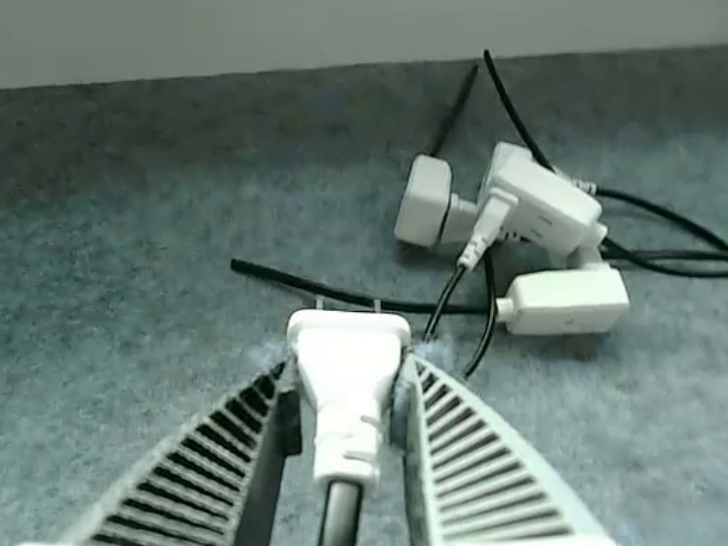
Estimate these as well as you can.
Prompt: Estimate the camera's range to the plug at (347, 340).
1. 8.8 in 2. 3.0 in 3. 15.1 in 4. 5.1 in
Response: 4.

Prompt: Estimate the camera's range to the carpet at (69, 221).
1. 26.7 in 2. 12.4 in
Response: 2.

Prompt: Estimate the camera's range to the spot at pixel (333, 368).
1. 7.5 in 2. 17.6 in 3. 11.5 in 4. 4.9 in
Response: 4.

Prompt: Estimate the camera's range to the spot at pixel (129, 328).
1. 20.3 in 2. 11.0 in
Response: 2.

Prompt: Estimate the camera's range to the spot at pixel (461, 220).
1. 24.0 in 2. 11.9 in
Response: 2.

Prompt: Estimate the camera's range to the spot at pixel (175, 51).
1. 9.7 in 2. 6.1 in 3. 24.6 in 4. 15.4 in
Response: 4.

